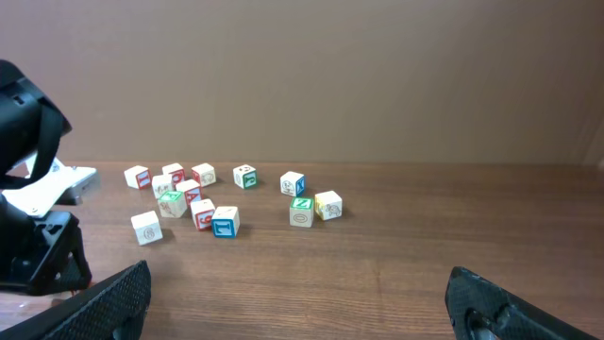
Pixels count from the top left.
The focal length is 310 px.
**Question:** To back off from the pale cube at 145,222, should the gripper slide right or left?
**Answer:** right

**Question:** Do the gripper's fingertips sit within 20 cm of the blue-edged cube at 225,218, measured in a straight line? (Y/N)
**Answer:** N.

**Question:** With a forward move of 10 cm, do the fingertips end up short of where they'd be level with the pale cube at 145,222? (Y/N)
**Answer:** Y.

